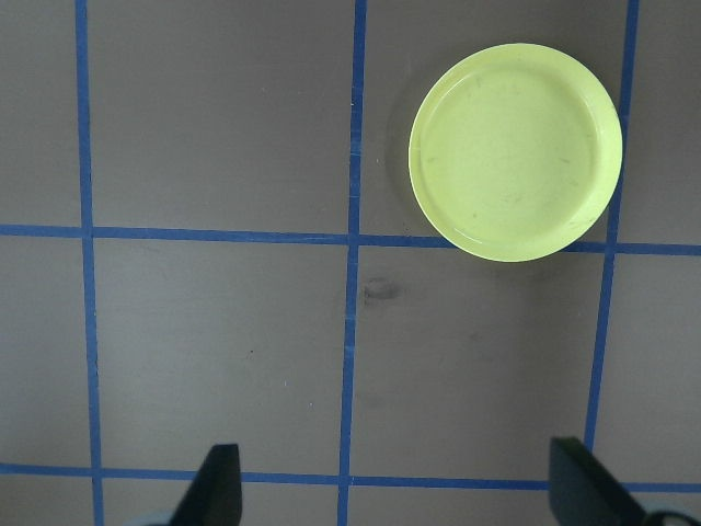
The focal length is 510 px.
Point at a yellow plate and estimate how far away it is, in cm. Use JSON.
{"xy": [515, 143], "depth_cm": 45.2}
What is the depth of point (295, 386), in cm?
48.8
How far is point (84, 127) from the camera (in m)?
0.452
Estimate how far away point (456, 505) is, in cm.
50.7
